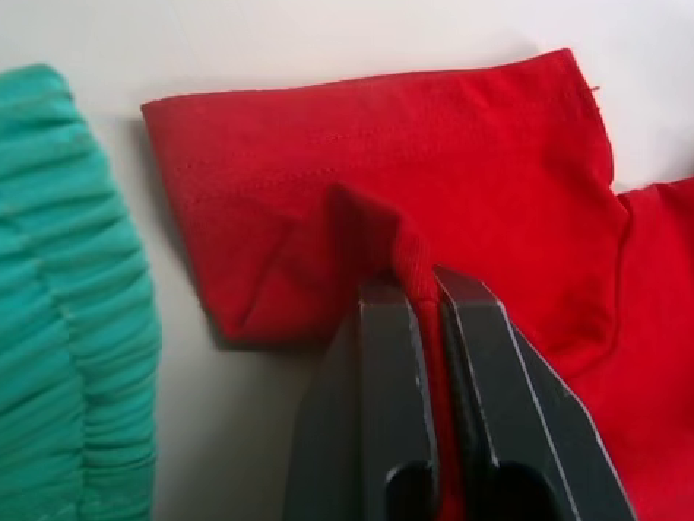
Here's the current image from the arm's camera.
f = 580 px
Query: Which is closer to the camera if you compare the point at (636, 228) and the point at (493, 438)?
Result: the point at (493, 438)
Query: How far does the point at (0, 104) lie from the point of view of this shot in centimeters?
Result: 6.7 centimetres
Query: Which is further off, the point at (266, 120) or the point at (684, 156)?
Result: the point at (684, 156)
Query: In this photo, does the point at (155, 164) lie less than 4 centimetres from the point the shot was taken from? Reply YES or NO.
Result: NO
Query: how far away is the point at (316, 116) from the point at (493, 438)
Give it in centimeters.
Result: 6.8 centimetres
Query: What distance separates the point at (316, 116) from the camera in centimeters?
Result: 10.5 centimetres
